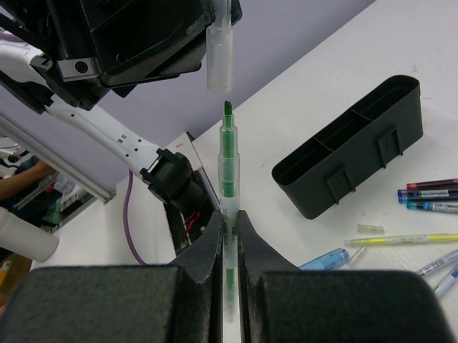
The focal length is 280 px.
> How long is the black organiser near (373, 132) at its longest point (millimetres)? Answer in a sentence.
A ruler laid along the black organiser near (373, 132) would read about 226 millimeters.
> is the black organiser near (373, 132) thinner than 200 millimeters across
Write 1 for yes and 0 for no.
1
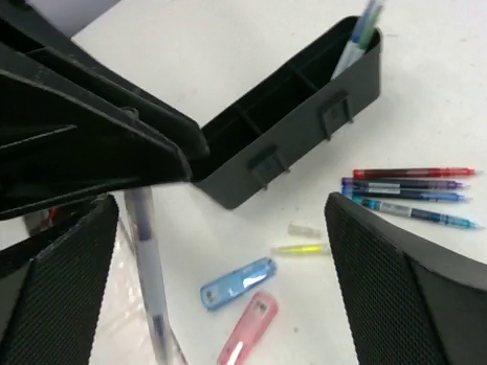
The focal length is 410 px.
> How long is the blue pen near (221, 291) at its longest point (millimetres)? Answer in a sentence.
A ruler laid along the blue pen near (221, 291) would read about 84 millimeters.
